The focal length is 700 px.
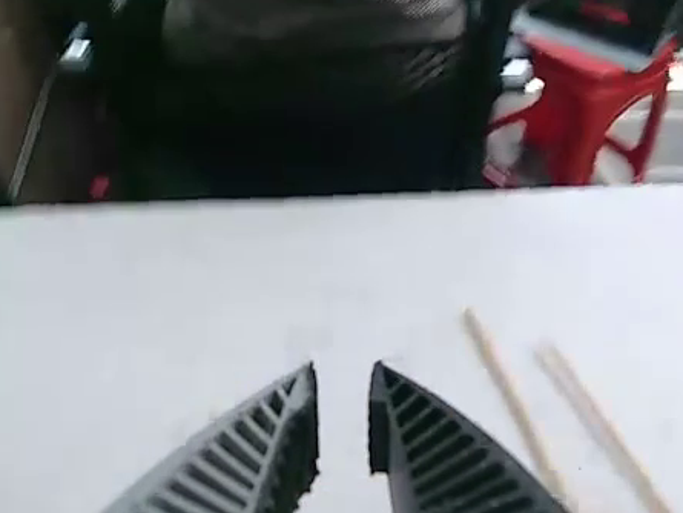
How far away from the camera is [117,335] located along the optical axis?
1.157 feet

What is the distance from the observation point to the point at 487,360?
355mm

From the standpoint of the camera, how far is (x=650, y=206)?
0.41 meters

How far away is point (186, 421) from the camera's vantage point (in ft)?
1.08

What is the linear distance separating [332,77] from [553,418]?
401mm

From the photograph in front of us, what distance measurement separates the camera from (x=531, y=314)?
371 mm

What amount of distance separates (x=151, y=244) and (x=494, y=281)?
0.620 ft

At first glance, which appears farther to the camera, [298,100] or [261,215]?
[298,100]

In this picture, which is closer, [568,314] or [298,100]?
[568,314]

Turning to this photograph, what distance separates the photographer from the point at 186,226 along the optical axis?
1.274 feet

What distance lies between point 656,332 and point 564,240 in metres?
0.07

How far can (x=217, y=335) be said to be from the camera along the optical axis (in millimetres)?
355

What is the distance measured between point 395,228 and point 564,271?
3.79 inches

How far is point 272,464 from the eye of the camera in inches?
3.96

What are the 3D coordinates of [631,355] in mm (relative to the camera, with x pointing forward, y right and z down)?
(359, 149, 51)

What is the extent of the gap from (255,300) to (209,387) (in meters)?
0.05

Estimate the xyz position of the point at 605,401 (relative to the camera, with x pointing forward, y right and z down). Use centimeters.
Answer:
(34.4, 12.9, 7.1)

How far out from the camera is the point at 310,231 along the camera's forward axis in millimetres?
392

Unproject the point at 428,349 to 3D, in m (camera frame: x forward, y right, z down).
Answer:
(0.357, 0.045, 0.047)

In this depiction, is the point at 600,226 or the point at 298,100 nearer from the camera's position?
the point at 600,226

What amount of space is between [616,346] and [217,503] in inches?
12.30
